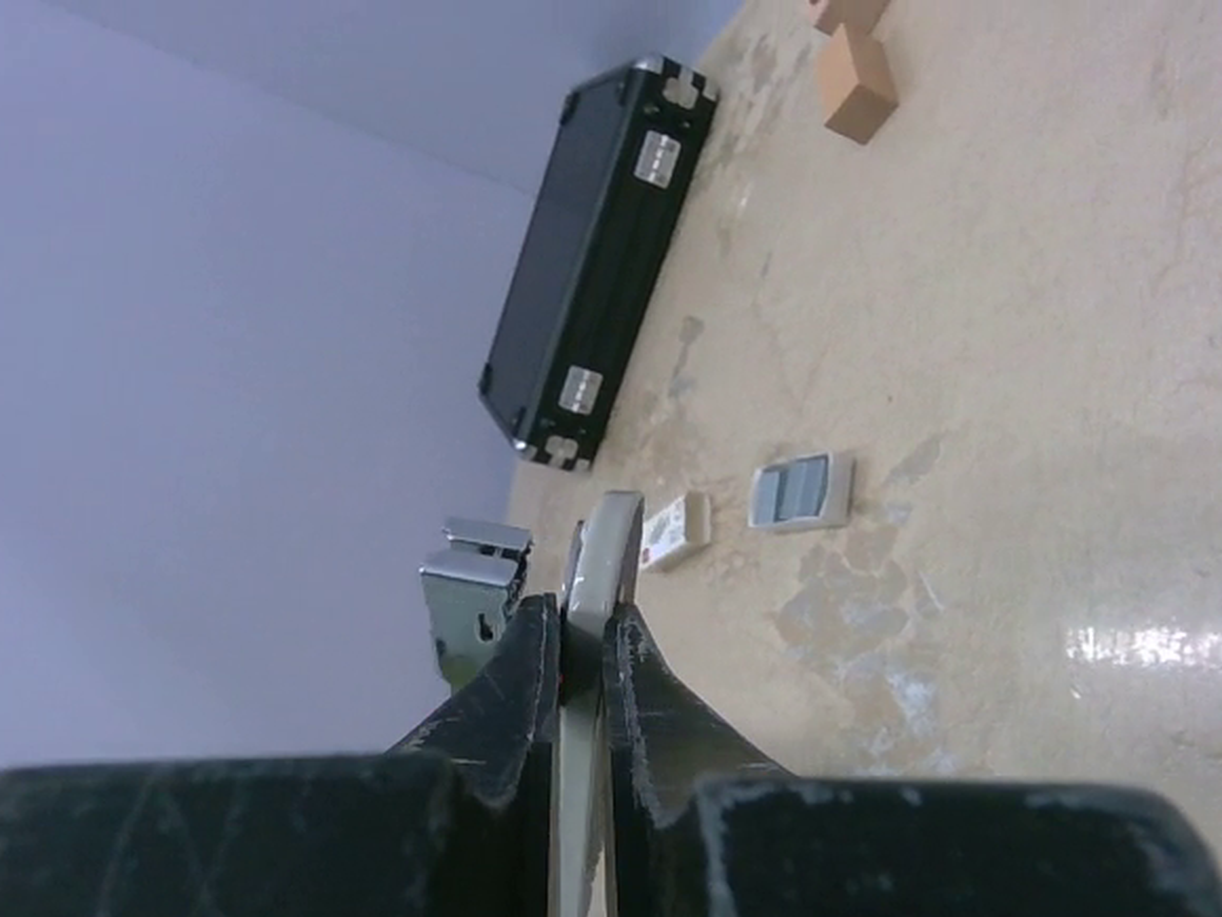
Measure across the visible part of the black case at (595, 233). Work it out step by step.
Physical size ≈ 28.5 cm
Edge pixels: (520, 452), (657, 57)
Size in pixels = sqrt((657 - 520)^2 + (452 - 57)^2) = 418 px
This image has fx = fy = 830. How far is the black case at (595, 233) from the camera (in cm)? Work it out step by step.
Depth = focal length * physical size / size in pixels = 830 * 28.5 / 418 = 56.6 cm
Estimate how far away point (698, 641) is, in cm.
44.4
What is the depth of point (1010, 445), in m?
0.282
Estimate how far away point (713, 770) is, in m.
0.076
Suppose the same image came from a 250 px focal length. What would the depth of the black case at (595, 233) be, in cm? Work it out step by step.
Depth = focal length * physical size / size in pixels = 250 * 28.5 / 418 = 17.0 cm
